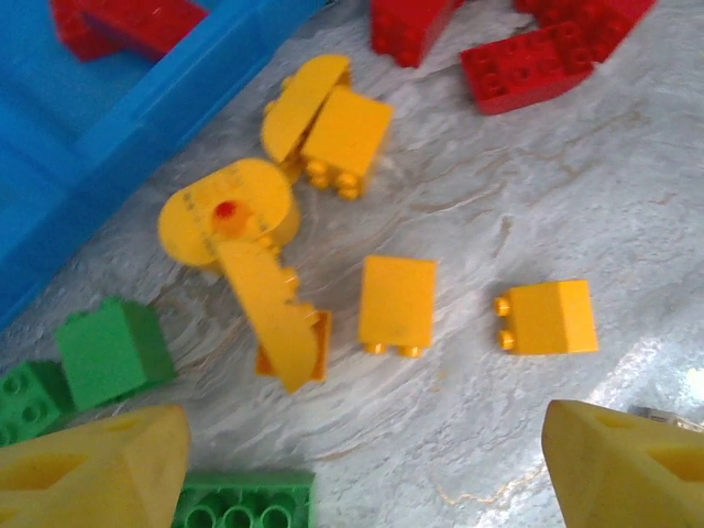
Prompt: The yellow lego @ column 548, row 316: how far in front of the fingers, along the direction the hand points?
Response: about 9 centimetres

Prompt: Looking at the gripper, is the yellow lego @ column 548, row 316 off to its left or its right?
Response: right

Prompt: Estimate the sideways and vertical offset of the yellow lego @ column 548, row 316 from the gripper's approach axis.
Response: 8 centimetres right, then 3 centimetres down

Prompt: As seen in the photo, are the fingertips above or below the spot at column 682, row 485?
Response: above

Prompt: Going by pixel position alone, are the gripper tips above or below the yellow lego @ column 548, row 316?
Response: below

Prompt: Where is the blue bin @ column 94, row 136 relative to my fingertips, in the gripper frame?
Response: 11 centimetres left, then 4 centimetres up, then 11 centimetres forward

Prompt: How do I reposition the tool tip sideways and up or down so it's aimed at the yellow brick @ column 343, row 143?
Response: 1 centimetre left; 4 centimetres up

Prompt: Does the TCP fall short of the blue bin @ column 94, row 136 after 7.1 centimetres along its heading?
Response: yes

